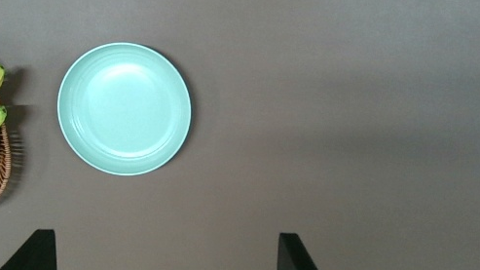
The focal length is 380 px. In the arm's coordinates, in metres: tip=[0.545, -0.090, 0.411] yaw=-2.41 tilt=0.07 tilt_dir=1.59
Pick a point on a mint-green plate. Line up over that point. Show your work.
Mint-green plate: at (125, 109)
Spot straight below the gripper: (198, 113)
Gap right in the image ≈ -0.111 m
Gap up in the image ≈ 0.008 m
Image right, in the arm's axes = (cos(yaw), sin(yaw)) = (cos(-2.41), sin(-2.41)) = (-0.744, -0.668)
Image up, in the arm's axes = (-sin(yaw), cos(yaw)) = (0.668, -0.744)
Move = gap right · image right + gap up · image up = -0.111 · (-0.744, -0.668) + 0.008 · (0.668, -0.744) = (0.088, 0.068) m
Target = tip + move = (0.545, -0.090) + (0.088, 0.068) = (0.633, -0.022) m
Distance to move = √(0.088² + 0.068²) = 0.111 m
Lined up already (within 0.02 m)? 0.111 ≥ 0.02, so no
